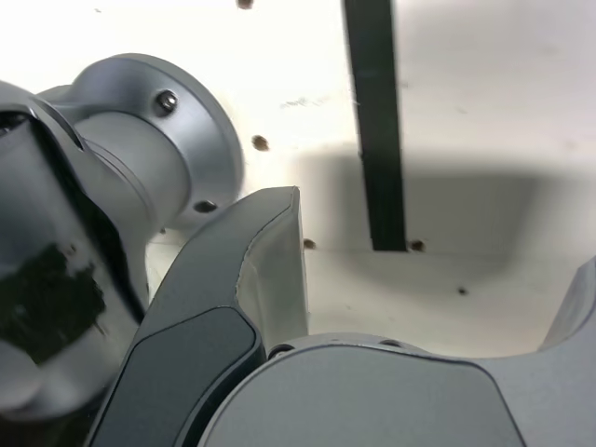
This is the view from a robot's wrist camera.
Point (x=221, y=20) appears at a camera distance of 16.1 centimeters.
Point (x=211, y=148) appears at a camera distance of 18.7 centimeters.
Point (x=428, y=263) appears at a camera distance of 21.0 centimeters.
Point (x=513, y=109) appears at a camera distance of 14.9 centimeters.
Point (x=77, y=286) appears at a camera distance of 13.1 centimeters.
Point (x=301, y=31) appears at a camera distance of 15.4 centimeters.
